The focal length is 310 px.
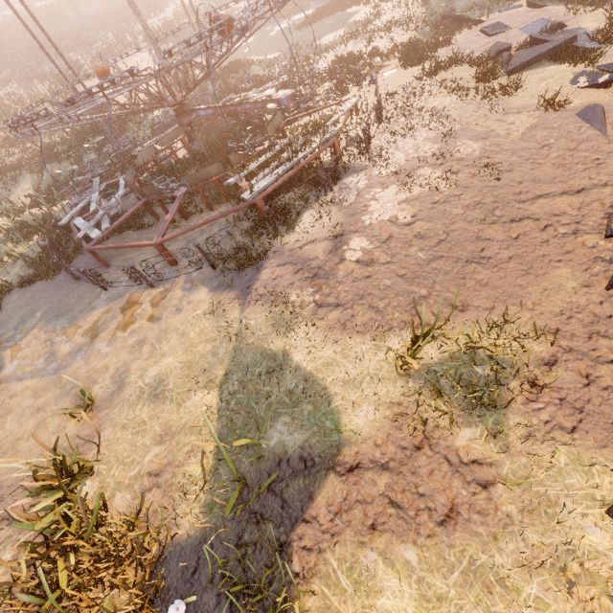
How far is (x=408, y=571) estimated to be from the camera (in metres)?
3.39

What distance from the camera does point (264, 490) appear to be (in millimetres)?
4375

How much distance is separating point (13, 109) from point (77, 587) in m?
40.0

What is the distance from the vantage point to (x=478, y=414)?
171 inches

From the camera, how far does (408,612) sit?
3.20 meters

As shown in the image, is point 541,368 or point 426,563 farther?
point 541,368

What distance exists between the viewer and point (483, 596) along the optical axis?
311 centimetres

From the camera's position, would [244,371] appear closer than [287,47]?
Yes

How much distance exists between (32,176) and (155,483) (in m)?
26.0

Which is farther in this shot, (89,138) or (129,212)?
(89,138)

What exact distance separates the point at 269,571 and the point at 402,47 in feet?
62.1

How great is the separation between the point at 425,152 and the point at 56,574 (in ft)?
36.4

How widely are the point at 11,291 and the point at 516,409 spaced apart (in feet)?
52.9

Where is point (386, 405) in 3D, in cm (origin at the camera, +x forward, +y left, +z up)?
(475, -124, -154)

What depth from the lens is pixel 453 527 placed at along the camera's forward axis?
3.54 m

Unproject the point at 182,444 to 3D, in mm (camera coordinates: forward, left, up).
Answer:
(5242, 2121, -2367)

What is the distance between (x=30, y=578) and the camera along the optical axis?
441cm

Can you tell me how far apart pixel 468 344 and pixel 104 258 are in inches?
481

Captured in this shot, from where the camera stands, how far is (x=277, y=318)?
21.0 feet

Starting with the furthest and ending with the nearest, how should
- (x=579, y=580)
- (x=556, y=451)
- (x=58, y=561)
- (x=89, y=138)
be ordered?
1. (x=89, y=138)
2. (x=58, y=561)
3. (x=556, y=451)
4. (x=579, y=580)

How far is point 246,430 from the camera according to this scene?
4875mm

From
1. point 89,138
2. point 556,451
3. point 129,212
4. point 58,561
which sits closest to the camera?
point 556,451

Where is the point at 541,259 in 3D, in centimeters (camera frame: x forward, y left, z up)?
(558, -428, 86)
